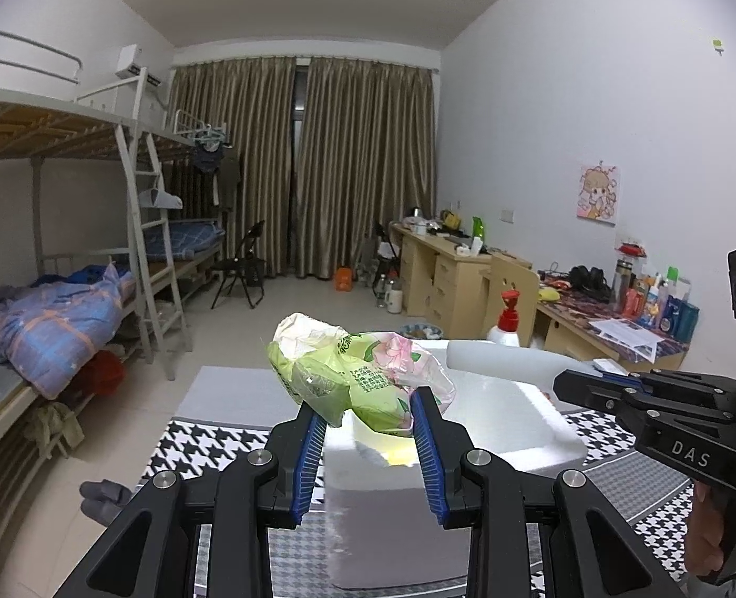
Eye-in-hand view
Looking through the camera, the white foam box at (523,435) is about 22.0 cm away.
The distance between the lens and the lid at (497,362) is 17.1 cm.
The spot at (526,397) has a depth from the camera of 22.9 cm.
